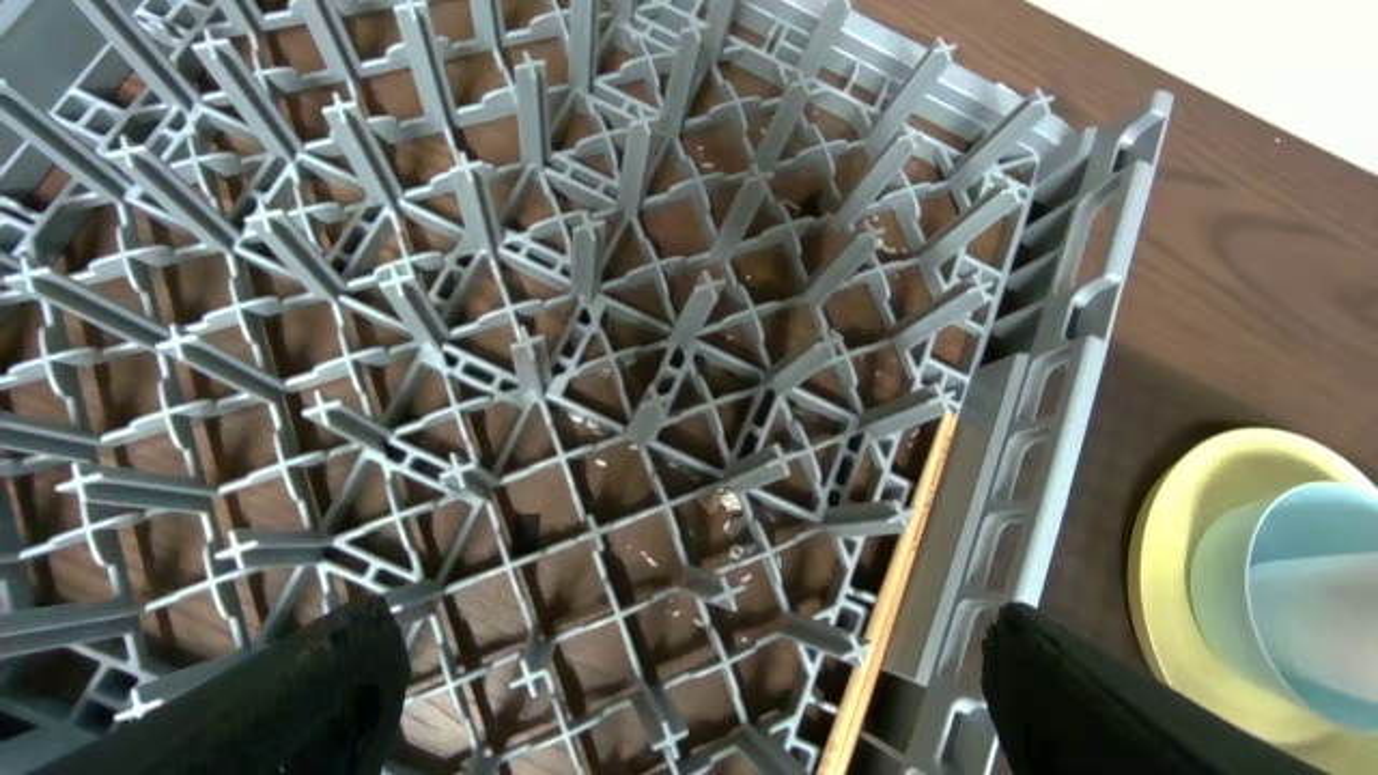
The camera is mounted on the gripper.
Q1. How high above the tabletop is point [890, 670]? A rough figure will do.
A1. 1 inch

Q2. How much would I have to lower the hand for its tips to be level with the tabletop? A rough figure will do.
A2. 10 inches

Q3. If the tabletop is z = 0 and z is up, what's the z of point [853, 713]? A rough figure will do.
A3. 1 inch

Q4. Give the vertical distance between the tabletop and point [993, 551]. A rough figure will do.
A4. 3 inches

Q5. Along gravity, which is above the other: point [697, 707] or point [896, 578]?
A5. point [896, 578]

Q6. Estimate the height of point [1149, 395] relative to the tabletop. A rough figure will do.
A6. 0 inches

